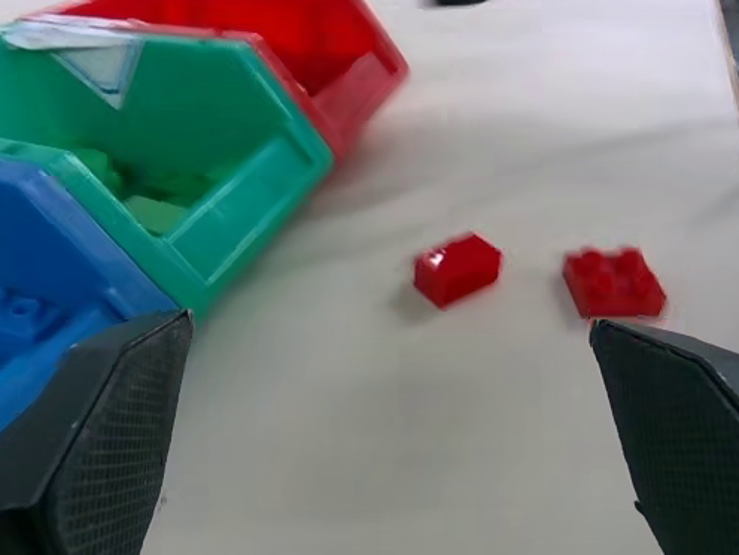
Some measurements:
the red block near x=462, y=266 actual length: 36 mm
